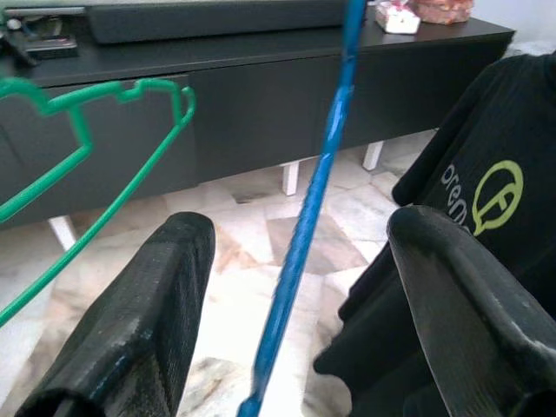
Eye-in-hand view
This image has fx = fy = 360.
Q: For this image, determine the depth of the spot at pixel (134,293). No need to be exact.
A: About 6 cm
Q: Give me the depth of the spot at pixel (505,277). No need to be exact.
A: About 7 cm
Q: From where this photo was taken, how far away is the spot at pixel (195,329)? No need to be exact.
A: About 8 cm
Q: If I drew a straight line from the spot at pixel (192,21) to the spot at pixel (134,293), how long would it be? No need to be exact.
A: About 96 cm
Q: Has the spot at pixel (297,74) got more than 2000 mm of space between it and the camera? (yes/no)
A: No
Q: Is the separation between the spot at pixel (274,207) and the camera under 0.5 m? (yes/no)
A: No
